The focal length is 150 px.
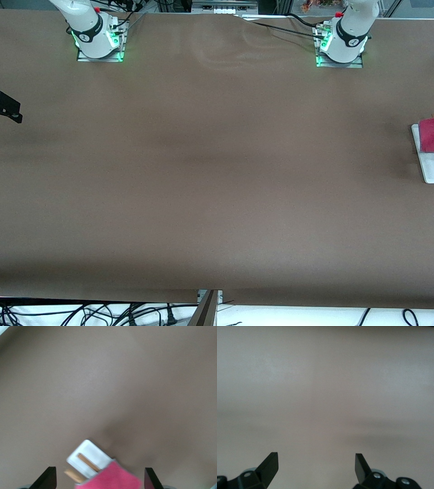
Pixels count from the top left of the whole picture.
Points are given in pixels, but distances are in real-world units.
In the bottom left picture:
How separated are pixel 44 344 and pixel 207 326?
1.811ft

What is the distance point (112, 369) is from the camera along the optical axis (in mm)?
506

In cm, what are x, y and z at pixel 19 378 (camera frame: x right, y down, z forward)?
(-28.7, -9.3, 48.7)

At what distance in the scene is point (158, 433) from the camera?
0.538m

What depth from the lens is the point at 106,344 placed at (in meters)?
0.498

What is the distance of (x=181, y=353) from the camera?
51.8 centimetres

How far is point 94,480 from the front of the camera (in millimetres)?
412

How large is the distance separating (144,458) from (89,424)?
0.786ft

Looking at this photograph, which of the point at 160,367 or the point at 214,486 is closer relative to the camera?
the point at 160,367

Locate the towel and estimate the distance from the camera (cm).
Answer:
(109,485), 42.4 cm

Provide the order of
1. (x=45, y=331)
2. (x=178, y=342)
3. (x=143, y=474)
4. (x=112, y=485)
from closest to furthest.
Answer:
(x=112, y=485)
(x=45, y=331)
(x=178, y=342)
(x=143, y=474)

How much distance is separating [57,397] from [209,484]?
67.0cm

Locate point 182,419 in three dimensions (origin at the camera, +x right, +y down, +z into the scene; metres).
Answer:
(0.271, 0.044, 0.540)

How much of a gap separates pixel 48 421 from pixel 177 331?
534 millimetres

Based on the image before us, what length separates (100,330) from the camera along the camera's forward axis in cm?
49.3

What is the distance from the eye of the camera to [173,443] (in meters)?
0.546

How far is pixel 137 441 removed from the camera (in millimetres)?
535

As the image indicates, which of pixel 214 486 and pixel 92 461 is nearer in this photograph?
pixel 92 461
